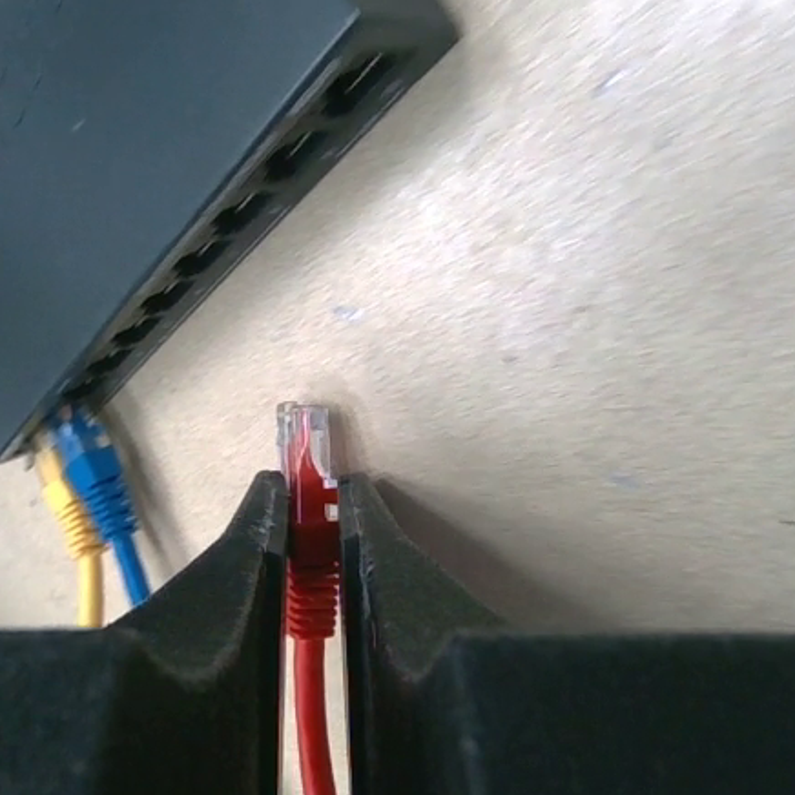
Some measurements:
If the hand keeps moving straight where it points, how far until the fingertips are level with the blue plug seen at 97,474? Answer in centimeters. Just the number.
3.7
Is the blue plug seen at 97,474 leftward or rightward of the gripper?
left
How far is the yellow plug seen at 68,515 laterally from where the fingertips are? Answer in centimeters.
6.4 to the left
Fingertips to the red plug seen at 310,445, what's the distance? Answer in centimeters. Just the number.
1.8
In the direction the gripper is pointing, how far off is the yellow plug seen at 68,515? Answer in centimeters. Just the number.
3.6
